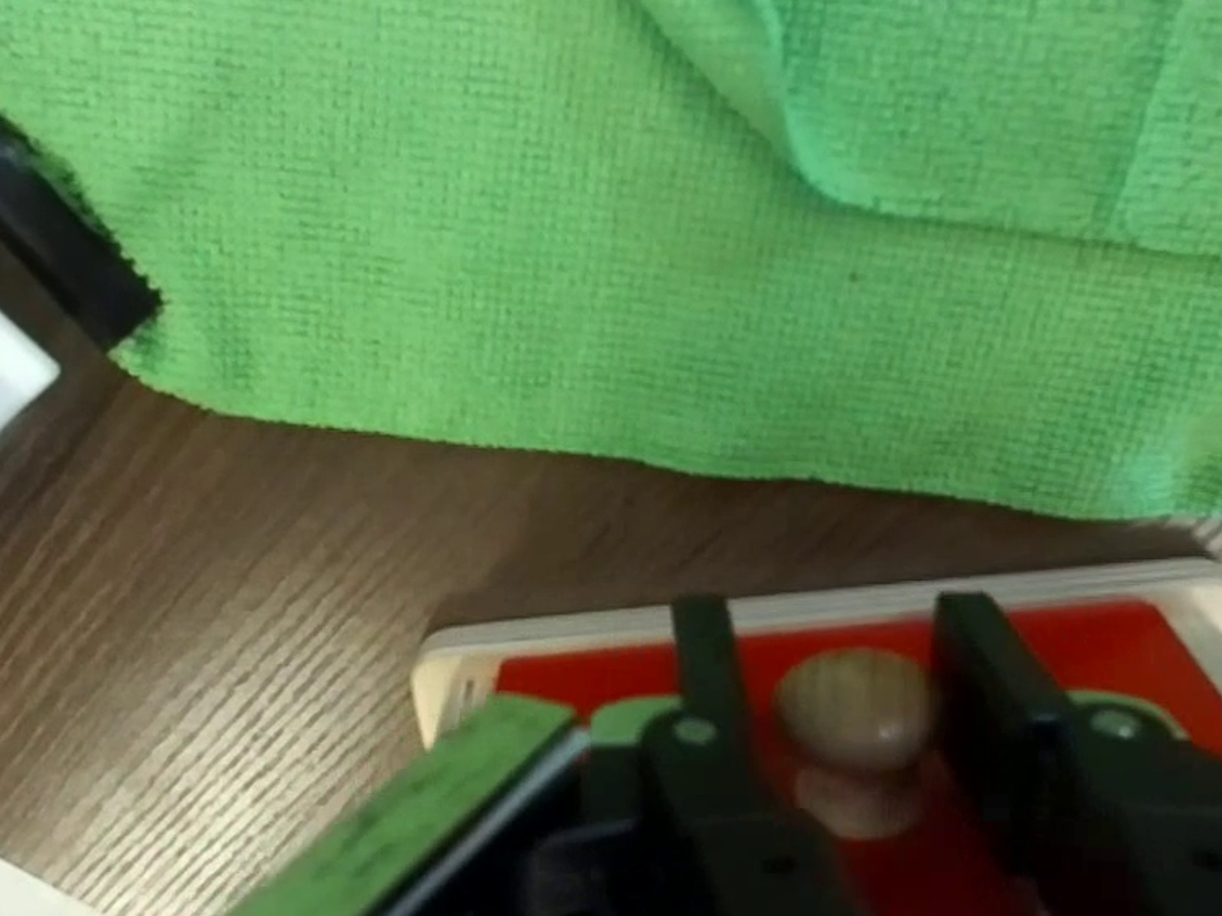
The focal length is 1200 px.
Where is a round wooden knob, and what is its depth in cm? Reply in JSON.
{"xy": [858, 691], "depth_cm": 16.0}
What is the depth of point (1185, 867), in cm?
9.6
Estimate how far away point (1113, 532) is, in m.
0.211
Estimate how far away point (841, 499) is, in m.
0.210
